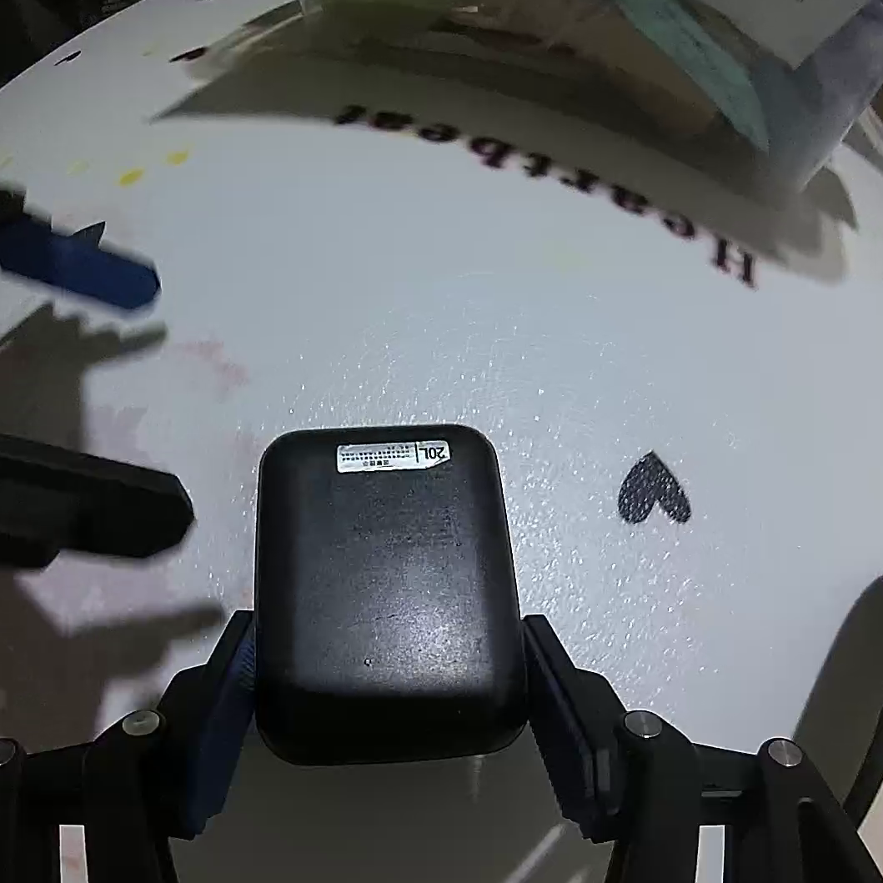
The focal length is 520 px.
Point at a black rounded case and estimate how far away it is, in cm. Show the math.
Position in the image: (387, 586)
Edges: (253, 600), (517, 589)
Size in pixels = sqrt((517 - 253)**2 + (600 - 589)**2) = 264 px
Real size ~ 5.9 cm
Depth = focal length * real size / size in pixels = 520 * 5.9 / 264 = 11.6 cm
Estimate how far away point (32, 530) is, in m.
0.06
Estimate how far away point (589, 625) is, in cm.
13.3
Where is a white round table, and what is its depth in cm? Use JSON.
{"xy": [470, 319], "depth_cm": 16.7}
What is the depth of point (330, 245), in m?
0.18
